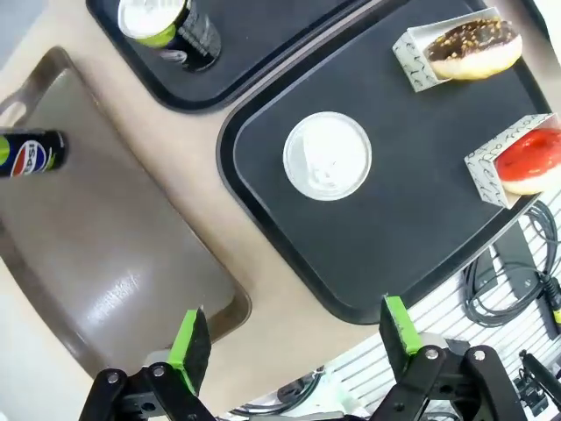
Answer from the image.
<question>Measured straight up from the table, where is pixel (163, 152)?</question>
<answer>Relative to the table, the height of pixel (163, 152) is 0.000 m.</answer>
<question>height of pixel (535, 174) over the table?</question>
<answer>Relative to the table, the height of pixel (535, 174) is 0.080 m.</answer>
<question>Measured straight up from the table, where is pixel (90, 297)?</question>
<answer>Relative to the table, the height of pixel (90, 297) is 0.000 m.</answer>
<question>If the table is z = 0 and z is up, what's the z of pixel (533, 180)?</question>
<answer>Relative to the table, the height of pixel (533, 180) is 0.078 m.</answer>
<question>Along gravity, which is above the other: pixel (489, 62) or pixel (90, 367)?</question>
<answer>Of pixel (489, 62) and pixel (90, 367), pixel (489, 62) is higher.</answer>
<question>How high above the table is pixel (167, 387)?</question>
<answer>Measured up from the table, pixel (167, 387) is at 0.239 m.</answer>
